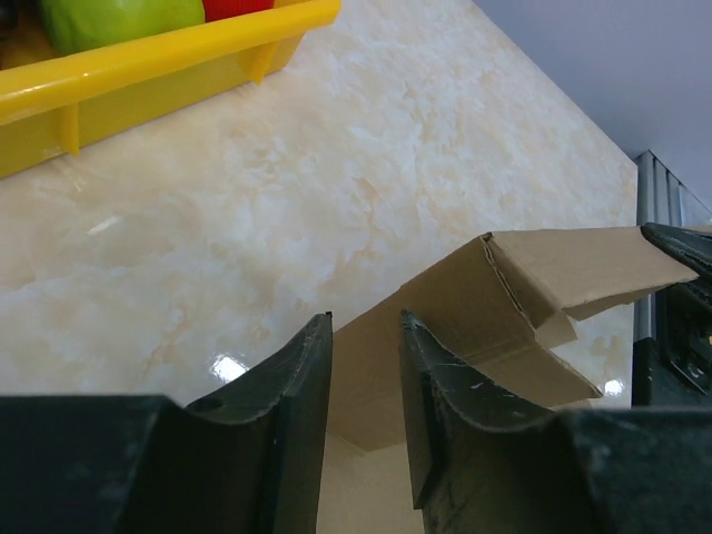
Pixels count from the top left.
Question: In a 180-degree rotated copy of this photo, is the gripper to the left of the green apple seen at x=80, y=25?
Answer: yes

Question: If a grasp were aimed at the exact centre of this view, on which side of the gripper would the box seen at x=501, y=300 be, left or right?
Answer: right

